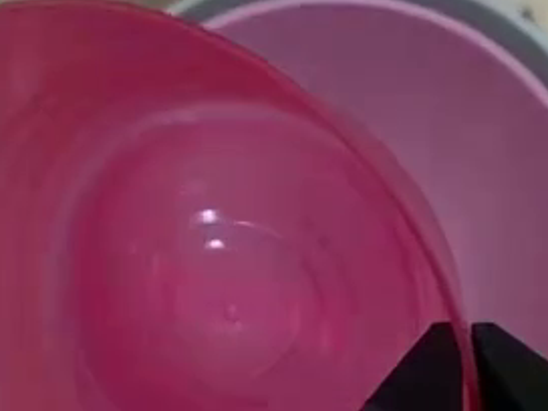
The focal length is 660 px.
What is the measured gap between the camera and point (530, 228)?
0.591 feet

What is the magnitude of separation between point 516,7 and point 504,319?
153 millimetres

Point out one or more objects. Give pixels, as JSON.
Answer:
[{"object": "magenta bowl", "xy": [115, 289]}]

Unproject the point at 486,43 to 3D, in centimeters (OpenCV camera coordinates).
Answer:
(5.7, -4.4, 17.0)

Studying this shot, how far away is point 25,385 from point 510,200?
0.434 ft

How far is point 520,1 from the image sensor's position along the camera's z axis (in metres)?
0.273

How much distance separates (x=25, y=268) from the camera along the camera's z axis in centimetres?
14.5

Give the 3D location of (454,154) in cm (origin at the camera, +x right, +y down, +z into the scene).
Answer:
(5.4, -1.6, 19.1)

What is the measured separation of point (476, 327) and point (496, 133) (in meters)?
0.097

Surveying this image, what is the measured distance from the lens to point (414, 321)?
0.405 ft

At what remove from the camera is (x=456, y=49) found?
174 millimetres

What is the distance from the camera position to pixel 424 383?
76mm

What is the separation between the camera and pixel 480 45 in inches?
6.70

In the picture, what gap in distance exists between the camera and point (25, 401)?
0.473 ft
